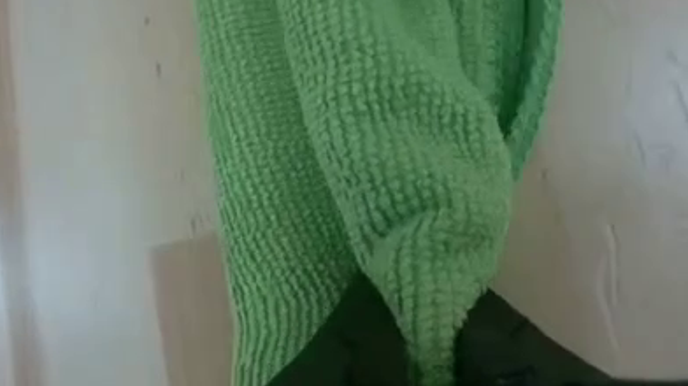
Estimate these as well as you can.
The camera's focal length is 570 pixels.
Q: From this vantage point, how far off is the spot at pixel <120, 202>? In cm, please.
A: 13.1
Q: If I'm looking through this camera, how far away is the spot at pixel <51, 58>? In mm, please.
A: 138
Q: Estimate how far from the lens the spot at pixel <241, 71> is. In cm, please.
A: 11.6
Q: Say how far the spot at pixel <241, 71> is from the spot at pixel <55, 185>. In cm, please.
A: 5.7
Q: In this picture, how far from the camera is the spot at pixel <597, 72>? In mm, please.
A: 105
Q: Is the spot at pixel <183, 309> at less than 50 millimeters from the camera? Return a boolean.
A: false
